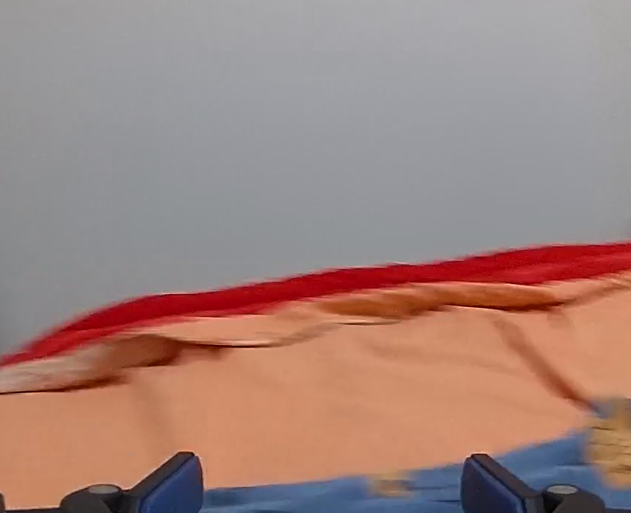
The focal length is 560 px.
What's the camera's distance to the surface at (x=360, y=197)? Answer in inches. Approximately 53.8 inches.
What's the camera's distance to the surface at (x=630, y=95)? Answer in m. The camera is 1.437 meters from the surface at (x=630, y=95).
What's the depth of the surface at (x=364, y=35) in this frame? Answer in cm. Around 128.5 centimeters.
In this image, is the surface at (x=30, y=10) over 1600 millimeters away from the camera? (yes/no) No.
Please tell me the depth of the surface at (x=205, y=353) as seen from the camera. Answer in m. Roughly 0.411 meters from the viewpoint.
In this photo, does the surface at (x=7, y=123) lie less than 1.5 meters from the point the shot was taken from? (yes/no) Yes.
